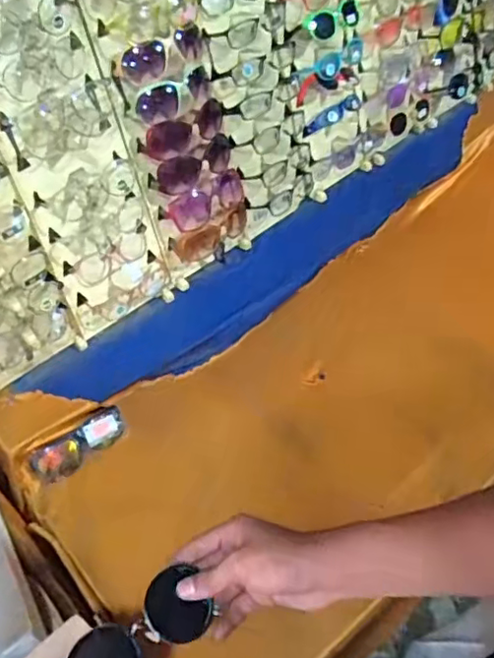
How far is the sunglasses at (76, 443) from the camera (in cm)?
83.4
